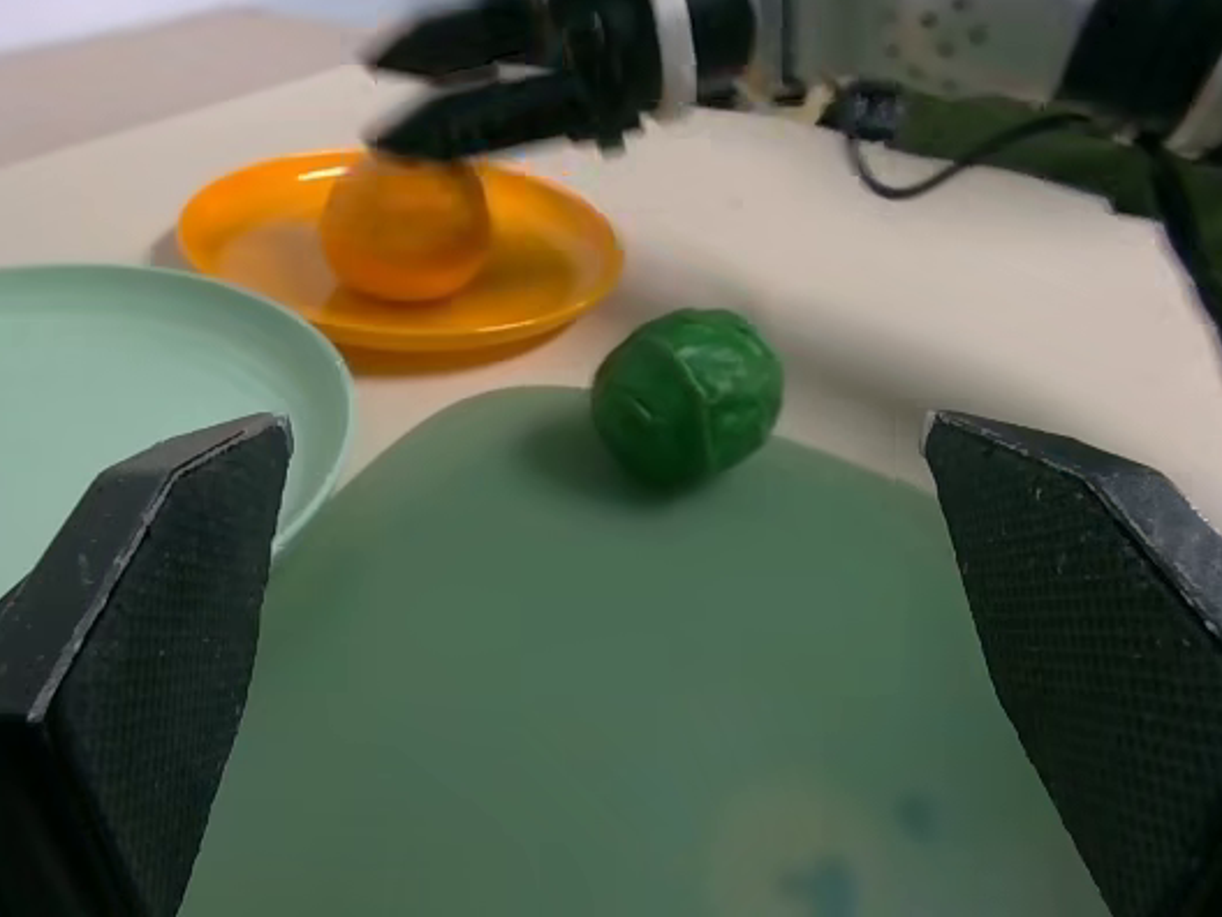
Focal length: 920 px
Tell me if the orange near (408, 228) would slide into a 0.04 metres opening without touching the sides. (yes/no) no
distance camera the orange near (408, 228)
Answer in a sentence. The z-distance from the camera to the orange near (408, 228) is 360 millimetres.
